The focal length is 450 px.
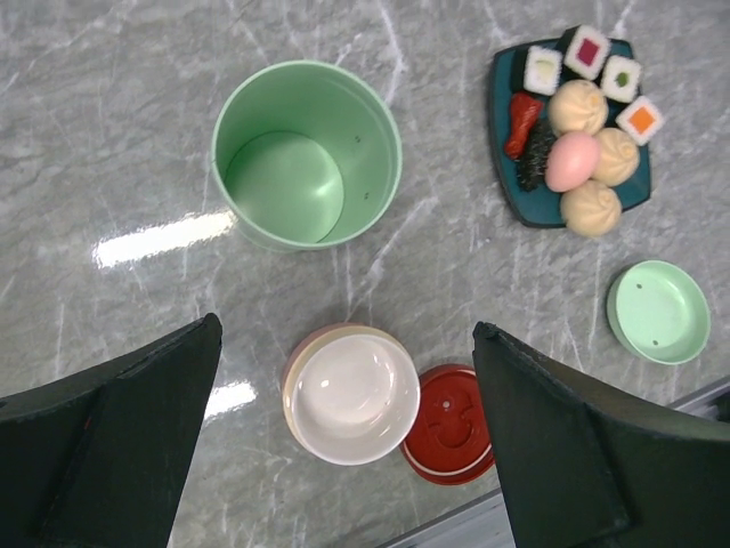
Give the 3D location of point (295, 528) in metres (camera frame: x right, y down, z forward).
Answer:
(-0.063, 0.234, 0.414)

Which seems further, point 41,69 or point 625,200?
point 625,200

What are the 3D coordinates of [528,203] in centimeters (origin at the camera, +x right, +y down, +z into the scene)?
(16.4, -7.2, 44.2)

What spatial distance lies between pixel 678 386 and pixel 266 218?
0.515m

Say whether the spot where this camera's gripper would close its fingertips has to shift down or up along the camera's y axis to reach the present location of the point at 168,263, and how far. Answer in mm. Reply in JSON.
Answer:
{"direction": "up", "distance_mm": 29}

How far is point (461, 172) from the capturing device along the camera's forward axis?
44.2cm

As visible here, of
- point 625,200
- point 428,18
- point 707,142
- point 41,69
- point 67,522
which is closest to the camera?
point 67,522

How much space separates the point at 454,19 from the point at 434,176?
15.5cm

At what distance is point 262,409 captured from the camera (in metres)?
0.401

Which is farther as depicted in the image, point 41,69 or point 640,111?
point 640,111

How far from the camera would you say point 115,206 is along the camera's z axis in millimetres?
363

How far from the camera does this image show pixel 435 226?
0.437 meters

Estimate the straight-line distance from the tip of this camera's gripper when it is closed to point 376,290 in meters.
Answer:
0.276

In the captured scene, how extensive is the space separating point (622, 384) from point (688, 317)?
10.3 cm

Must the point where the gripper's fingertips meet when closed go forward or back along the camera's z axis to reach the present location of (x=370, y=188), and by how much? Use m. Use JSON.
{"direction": "forward", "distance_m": 0.174}

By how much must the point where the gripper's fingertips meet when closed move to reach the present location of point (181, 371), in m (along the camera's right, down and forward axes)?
(-0.043, 0.008, -0.029)

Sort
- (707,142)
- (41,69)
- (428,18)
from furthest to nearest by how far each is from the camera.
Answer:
(707,142) → (428,18) → (41,69)

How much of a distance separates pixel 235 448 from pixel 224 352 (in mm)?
87

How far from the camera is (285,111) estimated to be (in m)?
0.323

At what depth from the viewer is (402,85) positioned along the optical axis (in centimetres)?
42.2

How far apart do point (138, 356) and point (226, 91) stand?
332 millimetres

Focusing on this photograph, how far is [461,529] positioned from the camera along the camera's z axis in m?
0.458

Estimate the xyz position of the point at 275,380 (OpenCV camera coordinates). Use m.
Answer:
(-0.079, 0.094, 0.403)

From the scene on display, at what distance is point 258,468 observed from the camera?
0.402 meters

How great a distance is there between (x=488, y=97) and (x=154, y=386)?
1.427 feet

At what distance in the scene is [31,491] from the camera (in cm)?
6.7

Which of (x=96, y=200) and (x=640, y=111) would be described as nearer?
(x=96, y=200)
